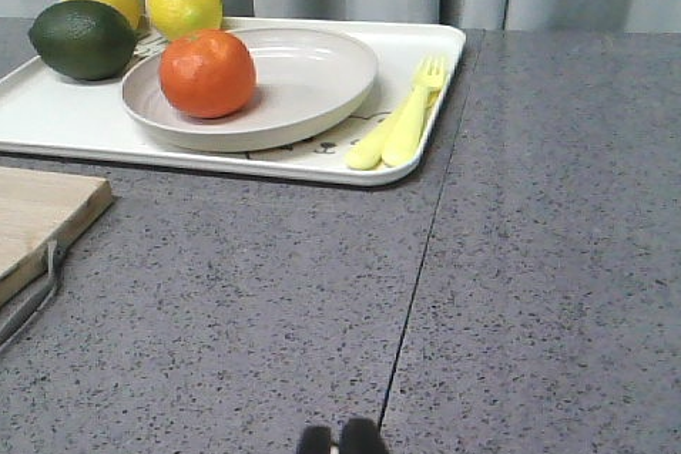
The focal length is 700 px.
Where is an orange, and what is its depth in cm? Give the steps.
Location: (207, 73)
Opposite edges: (163, 89), (251, 60)
Size in pixels = √((251 - 163)² + (89 - 60)²) = 93 px
Actual size ≈ 6.8 cm
Depth = focal length · actual size / size in pixels = 700 · 6.8 / 93 = 51.2 cm
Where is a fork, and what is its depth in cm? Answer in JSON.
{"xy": [401, 148], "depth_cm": 47.3}
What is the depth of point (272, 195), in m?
0.462
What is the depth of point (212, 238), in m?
0.426
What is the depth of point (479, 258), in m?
0.395
